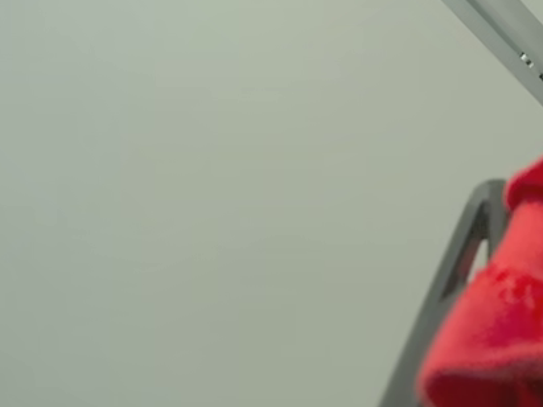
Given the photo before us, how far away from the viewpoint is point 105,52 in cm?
54.5

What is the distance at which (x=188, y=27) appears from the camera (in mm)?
563

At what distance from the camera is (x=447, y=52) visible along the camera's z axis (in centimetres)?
61.0

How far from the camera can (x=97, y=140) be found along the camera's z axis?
530 mm

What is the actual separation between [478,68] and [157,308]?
14.27 inches

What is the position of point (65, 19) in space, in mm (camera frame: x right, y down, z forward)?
(-148, -140, 545)

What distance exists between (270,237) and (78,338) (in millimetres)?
146

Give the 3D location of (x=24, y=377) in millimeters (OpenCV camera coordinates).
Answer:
(-152, 112, 492)

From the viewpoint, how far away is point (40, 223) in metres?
0.513

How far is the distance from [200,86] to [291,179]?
0.335 ft

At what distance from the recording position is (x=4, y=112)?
1.711ft

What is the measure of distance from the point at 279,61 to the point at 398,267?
204 mm

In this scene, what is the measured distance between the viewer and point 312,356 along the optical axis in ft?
1.734

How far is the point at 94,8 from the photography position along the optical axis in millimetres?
552

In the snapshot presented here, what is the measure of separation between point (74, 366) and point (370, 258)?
0.223m

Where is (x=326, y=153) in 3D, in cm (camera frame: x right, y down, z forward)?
(4.7, -4.3, 56.4)

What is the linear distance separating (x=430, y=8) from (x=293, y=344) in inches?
13.42

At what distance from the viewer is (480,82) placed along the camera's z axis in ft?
2.015
